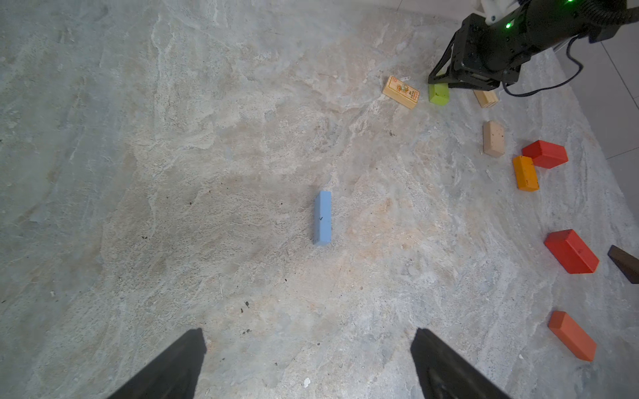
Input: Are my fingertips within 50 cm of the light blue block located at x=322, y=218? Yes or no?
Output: Yes.
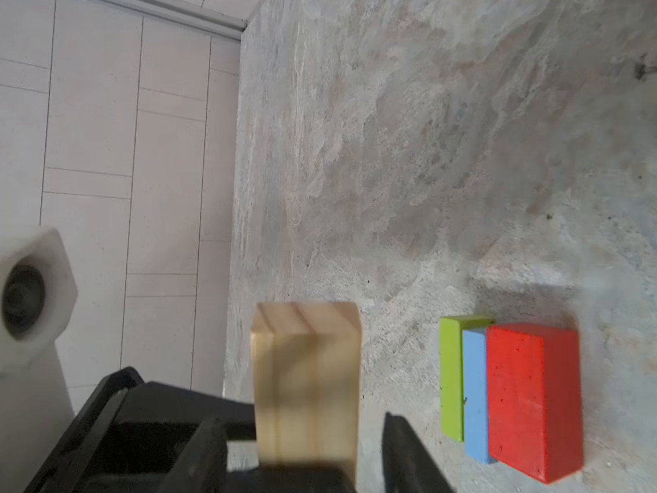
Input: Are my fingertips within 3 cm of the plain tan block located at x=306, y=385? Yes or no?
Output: Yes.
